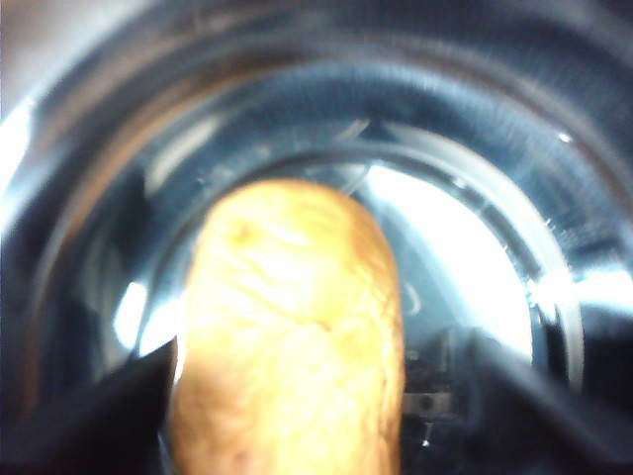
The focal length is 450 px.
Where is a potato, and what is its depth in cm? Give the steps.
Pixel: (289, 388)
Opposite edges: (184, 327), (401, 327)
Size in pixels = 401 - 184 = 217 px
Physical size ~ 4.4 cm
Depth = focal length * physical size / size in pixels = 450 * 4.4 / 217 = 9.1 cm
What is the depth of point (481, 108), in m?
0.11
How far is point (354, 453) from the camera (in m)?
0.08
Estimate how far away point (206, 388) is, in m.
0.09
